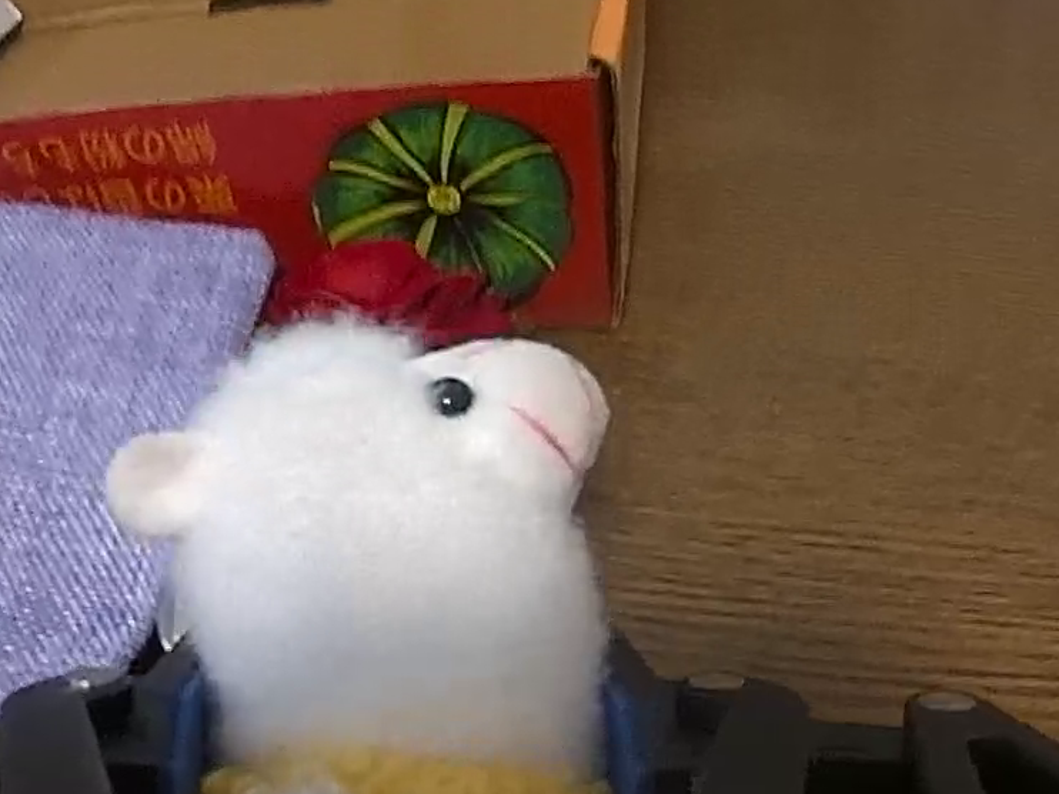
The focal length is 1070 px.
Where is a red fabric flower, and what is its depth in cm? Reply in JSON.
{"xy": [383, 282], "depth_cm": 22.4}
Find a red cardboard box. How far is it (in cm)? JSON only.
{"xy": [334, 43], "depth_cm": 40.6}
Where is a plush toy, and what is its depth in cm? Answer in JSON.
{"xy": [383, 590], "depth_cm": 11.1}
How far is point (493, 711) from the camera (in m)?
0.105
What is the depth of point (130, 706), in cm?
10.0
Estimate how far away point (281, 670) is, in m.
0.108
